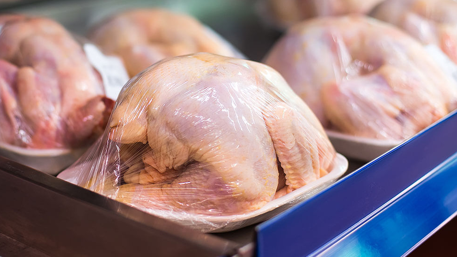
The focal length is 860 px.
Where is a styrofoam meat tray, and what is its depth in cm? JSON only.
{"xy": [242, 218], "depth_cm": 72.5}
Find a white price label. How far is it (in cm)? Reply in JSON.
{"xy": [108, 70], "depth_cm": 92.0}
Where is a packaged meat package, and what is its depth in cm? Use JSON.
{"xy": [208, 144], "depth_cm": 72.1}
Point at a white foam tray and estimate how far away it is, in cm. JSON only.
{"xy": [10, 150], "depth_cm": 86.1}
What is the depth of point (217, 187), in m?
0.72
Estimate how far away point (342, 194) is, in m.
0.70
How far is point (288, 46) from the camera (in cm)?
95.2
